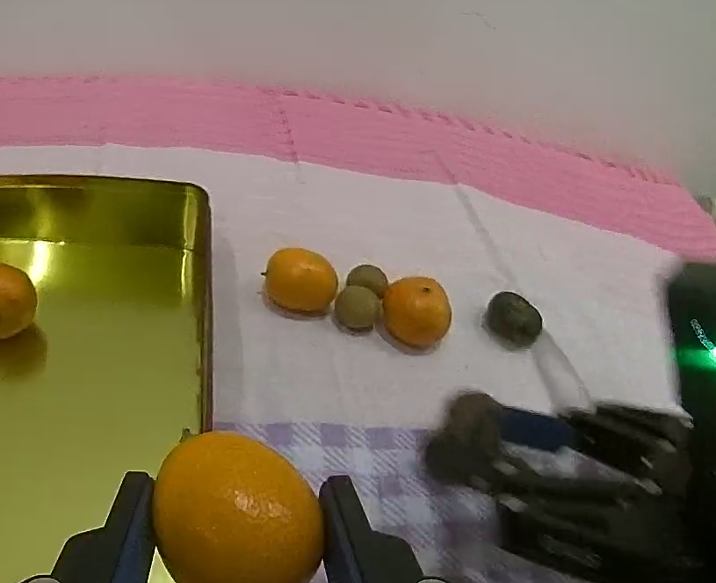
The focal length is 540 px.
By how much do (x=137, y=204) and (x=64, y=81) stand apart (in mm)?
287

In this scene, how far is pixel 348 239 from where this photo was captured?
371 millimetres

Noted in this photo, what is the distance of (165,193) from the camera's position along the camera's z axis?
0.920ft

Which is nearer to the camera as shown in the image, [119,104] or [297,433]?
[297,433]

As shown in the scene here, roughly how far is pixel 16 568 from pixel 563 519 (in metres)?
0.21

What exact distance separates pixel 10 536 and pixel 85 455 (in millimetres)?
50

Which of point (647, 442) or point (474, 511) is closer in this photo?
point (647, 442)

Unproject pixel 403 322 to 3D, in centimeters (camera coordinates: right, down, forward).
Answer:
(2.5, 1.7, 29.9)

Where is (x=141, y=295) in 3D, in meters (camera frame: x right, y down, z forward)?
(-0.117, 0.001, 0.278)

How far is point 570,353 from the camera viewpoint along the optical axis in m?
0.35

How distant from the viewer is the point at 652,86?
0.60 metres

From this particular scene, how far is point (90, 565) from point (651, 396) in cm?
38.5

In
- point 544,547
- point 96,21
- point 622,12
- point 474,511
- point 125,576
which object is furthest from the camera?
point 622,12

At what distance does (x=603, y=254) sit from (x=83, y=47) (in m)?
0.54

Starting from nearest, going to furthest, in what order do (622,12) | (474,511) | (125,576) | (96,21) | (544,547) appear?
(125,576)
(544,547)
(474,511)
(96,21)
(622,12)

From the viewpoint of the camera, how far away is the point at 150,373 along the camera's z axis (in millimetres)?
245

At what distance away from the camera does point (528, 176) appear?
54.7 cm

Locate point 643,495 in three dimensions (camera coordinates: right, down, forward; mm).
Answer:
(113, 72, 176)

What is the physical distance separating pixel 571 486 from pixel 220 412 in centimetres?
15.9

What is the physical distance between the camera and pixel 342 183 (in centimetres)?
42.4

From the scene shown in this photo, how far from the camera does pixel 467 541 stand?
232 millimetres

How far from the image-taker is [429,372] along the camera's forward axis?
0.993 ft

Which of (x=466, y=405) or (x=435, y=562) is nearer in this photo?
(x=435, y=562)
